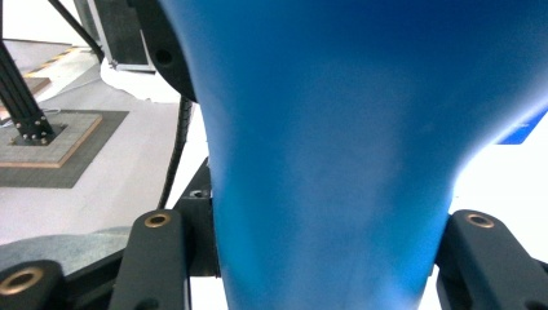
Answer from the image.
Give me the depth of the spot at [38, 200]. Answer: 1.097 metres
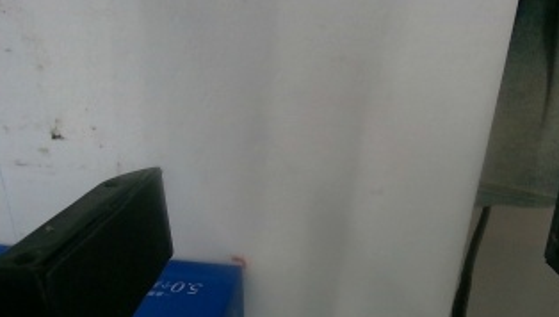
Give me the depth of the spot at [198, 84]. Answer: 0.226 metres
